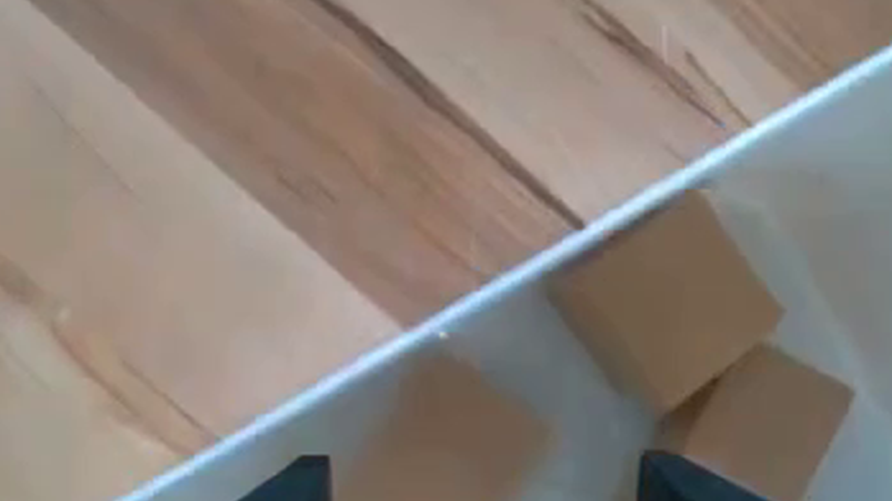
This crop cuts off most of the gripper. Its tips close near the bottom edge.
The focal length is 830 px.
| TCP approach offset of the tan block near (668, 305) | 0.063 meters |
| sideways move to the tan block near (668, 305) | Right 0.040 meters |
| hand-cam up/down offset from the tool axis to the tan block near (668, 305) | Up 0.004 meters |
